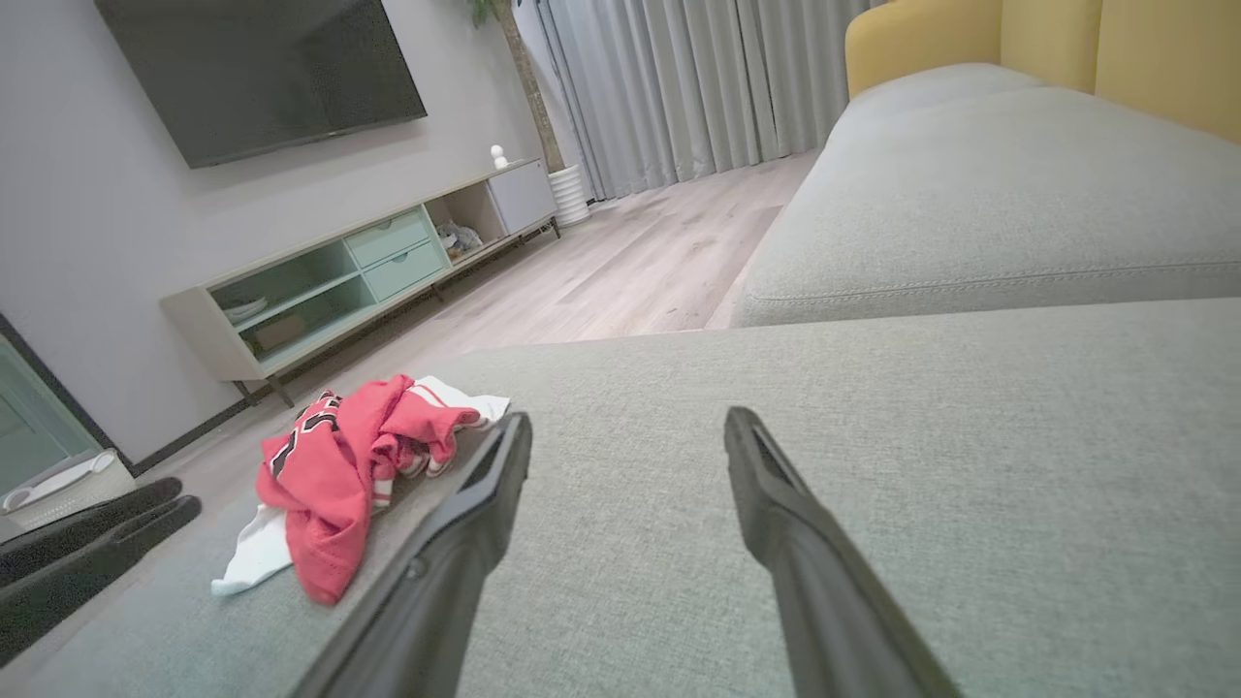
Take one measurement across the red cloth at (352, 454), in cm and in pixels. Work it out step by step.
Physical size ≈ 13.6 cm
Opposite edges: (287, 538), (412, 379)
Apparent size = sqrt((412 - 287)^2 + (538 - 379)^2) = 202 px
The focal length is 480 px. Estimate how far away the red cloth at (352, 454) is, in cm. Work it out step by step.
Distance from the camera = focal length * physical size / apparent size = 480 * 13.6 / 202 = 32.3 cm
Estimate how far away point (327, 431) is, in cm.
31.8
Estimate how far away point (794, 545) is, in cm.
7.5
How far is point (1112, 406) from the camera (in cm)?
19.7
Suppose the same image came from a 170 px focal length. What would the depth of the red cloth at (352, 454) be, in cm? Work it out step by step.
Distance from the camera = focal length * physical size / apparent size = 170 * 13.6 / 202 = 11.4 cm
